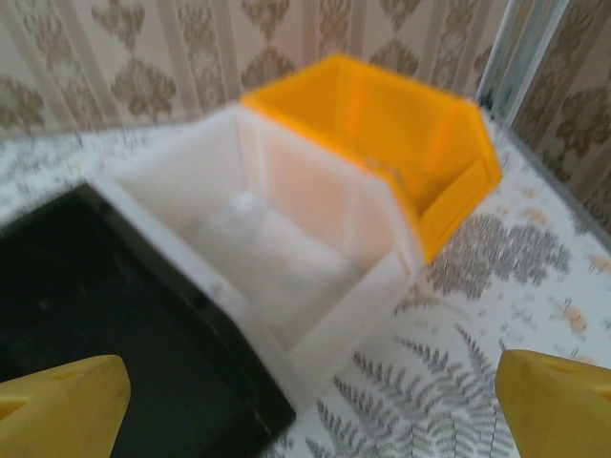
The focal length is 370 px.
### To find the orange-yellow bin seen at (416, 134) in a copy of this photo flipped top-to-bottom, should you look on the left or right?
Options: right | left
right

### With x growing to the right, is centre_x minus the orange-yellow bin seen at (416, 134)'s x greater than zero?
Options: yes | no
no

